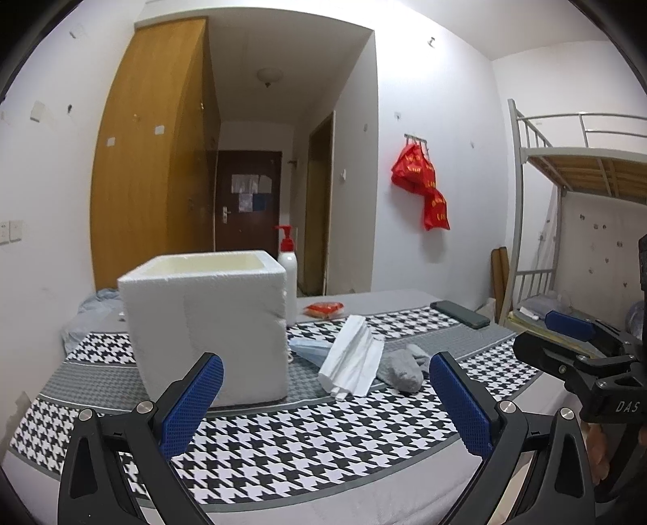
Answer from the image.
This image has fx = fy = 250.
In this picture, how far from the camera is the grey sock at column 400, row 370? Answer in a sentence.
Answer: The grey sock at column 400, row 370 appears at a camera distance of 307 mm.
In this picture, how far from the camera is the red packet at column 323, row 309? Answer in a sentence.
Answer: The red packet at column 323, row 309 appears at a camera distance of 537 mm.
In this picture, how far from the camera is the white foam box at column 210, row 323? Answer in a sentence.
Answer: The white foam box at column 210, row 323 appears at a camera distance of 223 mm.
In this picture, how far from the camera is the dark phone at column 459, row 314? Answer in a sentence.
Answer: The dark phone at column 459, row 314 appears at a camera distance of 540 mm.
